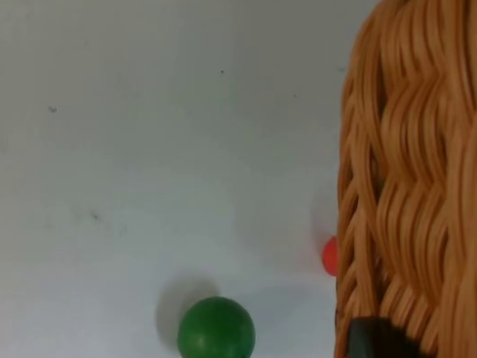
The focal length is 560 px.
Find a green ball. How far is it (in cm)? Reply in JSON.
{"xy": [217, 329], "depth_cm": 30.2}
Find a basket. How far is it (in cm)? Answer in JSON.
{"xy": [407, 176], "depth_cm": 11.0}
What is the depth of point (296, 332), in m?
0.370
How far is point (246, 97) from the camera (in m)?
0.340
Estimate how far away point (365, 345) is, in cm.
12.2
